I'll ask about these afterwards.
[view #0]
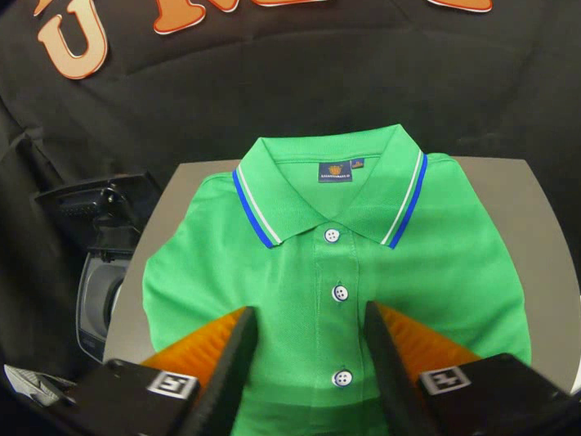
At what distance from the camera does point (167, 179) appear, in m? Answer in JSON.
{"value_m": 0.795}
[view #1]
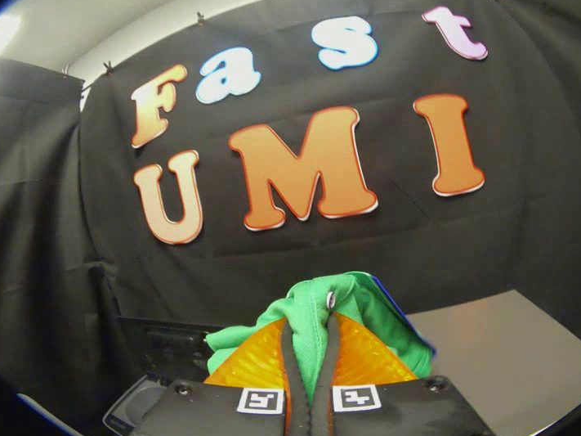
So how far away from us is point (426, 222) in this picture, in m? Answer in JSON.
{"value_m": 0.633}
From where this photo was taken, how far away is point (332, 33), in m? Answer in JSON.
{"value_m": 0.632}
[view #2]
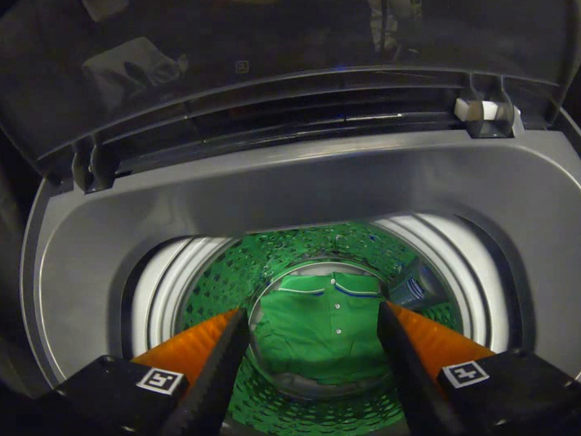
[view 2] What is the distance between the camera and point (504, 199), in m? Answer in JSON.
{"value_m": 0.103}
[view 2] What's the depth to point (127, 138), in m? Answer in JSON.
{"value_m": 0.114}
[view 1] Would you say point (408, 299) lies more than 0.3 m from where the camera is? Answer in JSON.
{"value": true}
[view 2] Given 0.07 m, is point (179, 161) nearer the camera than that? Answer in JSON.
{"value": false}
